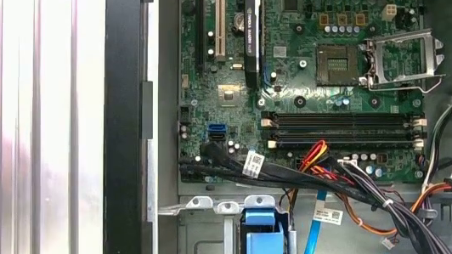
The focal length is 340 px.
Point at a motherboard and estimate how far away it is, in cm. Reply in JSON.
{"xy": [288, 62], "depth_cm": 34.0}
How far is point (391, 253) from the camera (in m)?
0.35
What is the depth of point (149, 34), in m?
0.18
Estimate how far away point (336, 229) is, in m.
0.35
